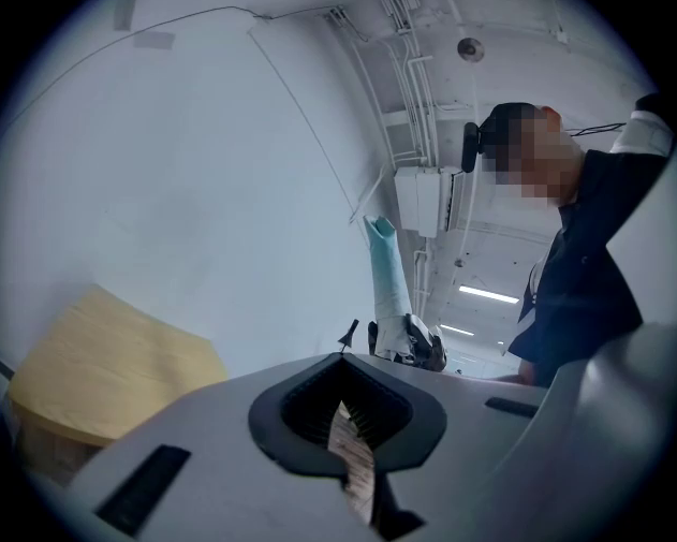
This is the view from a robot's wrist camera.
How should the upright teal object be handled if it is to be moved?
It should be held gently around its sides and kept steady while it is lifted.
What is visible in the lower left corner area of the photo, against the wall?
It is a yellow, flat-topped object with a slightly wrinkled surface.
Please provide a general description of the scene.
The photo is a wide-angle indoor view with a plain pale wall on the left and a ceiling carrying pipes and lights. A person in dark clothing, with a blurred face, stands on the right. A pale surface with a black-rimmed opening is in the foreground, and an upright teal object stands behind it.
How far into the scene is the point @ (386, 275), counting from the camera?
The distance from the camera to the point @ (386, 275) is 0.29 meters.
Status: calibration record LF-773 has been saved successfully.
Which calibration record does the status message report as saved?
The saved calibration record is LF-773.
